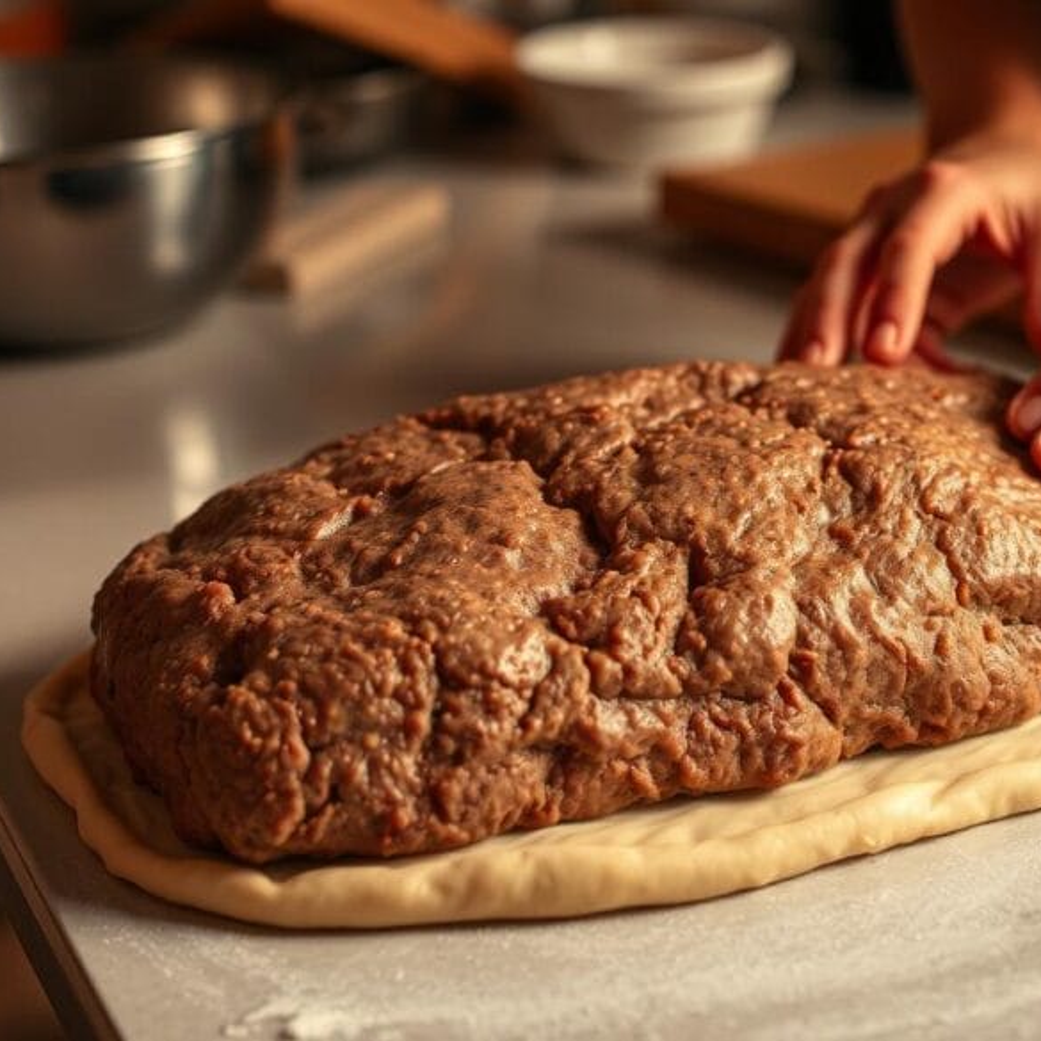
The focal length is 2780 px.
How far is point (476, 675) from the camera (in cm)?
87.7
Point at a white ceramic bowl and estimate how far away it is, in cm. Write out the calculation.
Location: (653, 86)
Edge pixels: (527, 79), (785, 86)
Apparent span = sqrt((785 - 527)^2 + (86 - 79)^2) = 258 px
Real span ≈ 15.1 cm
Distance from the camera = focal length * real span / apparent span = 2780 * 15.1 / 258 = 162.7 cm
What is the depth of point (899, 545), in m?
0.933
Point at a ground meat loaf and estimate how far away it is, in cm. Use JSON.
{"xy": [629, 609], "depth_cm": 90.0}
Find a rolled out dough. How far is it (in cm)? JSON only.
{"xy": [687, 828], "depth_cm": 89.7}
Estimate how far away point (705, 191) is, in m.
1.469
